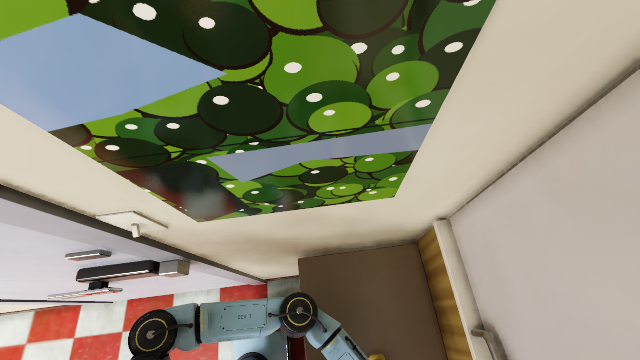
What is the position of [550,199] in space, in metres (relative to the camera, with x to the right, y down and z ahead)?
(0.359, 0.030, 0.433)

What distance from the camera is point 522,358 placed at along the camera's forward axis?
1.808ft

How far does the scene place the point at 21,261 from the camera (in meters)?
0.70

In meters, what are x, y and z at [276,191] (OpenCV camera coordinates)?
(-0.078, 0.021, 0.501)

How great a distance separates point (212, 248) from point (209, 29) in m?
0.75

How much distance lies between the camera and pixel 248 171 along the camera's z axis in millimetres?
421

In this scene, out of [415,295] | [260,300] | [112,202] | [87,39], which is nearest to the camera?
[87,39]

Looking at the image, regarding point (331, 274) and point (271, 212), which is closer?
point (271, 212)

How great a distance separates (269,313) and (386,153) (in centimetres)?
49.9

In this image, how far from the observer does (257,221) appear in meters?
0.66

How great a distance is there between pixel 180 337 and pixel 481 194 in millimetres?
740

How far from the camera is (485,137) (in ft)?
1.36

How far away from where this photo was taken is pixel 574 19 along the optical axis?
0.795 ft

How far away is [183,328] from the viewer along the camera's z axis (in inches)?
24.55

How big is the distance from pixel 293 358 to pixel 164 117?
1729 mm

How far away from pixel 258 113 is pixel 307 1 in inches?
5.17

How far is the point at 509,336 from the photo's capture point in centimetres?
58.4

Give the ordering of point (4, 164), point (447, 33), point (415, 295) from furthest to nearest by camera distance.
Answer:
point (415, 295) → point (4, 164) → point (447, 33)

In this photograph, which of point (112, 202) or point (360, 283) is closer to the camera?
point (112, 202)

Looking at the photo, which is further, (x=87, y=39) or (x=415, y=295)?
(x=415, y=295)

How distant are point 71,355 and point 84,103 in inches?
88.25

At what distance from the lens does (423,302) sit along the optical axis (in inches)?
38.02

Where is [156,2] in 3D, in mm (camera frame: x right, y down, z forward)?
(-111, -120, 188)
